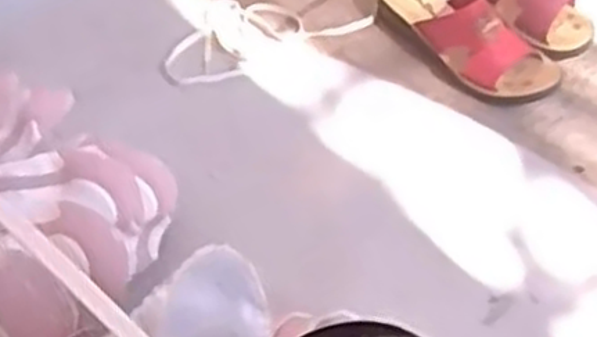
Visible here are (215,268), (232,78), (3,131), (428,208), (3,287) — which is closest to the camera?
(215,268)

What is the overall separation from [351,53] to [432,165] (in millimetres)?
174

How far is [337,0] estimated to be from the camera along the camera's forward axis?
1090 millimetres

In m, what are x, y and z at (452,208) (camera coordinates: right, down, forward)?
(0.148, 0.039, 0.914)

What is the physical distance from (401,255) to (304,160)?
14.4 centimetres

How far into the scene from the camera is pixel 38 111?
2.850ft

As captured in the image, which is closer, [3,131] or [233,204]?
[3,131]

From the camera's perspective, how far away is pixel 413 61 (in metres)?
1.036

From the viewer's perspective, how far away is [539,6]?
101.4 centimetres

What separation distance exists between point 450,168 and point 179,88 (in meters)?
0.297

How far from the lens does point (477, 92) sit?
990 mm

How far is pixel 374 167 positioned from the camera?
95.0 cm

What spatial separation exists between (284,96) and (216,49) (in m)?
0.096

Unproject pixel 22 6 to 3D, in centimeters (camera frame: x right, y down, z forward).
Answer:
(-29.2, -17.3, 106.8)

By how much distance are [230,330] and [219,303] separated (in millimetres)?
19

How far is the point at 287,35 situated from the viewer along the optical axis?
1.053 metres

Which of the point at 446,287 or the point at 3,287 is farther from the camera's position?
the point at 446,287

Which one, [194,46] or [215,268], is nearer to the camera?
[215,268]

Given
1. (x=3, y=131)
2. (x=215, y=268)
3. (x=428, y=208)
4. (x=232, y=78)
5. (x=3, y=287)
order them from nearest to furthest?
1. (x=215, y=268)
2. (x=3, y=287)
3. (x=3, y=131)
4. (x=428, y=208)
5. (x=232, y=78)

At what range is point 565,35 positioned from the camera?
101.7cm

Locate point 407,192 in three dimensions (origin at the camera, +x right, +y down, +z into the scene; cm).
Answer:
(10.7, 2.3, 93.2)

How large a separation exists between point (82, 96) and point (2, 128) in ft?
0.661

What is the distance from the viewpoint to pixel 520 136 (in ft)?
3.172
